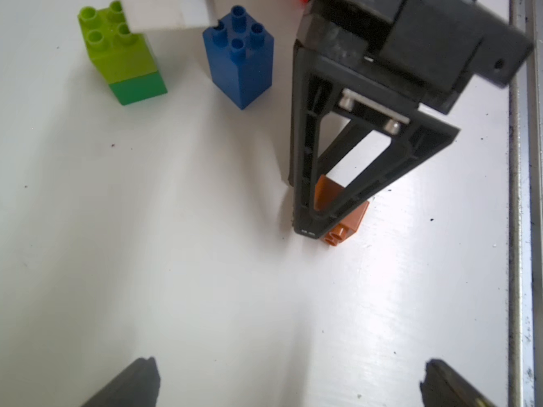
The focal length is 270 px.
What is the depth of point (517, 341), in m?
0.176
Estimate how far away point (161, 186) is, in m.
0.178
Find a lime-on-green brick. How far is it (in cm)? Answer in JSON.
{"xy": [120, 55], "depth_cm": 15.8}
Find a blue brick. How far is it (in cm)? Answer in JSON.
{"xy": [238, 43], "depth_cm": 16.5}
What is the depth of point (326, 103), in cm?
10.8
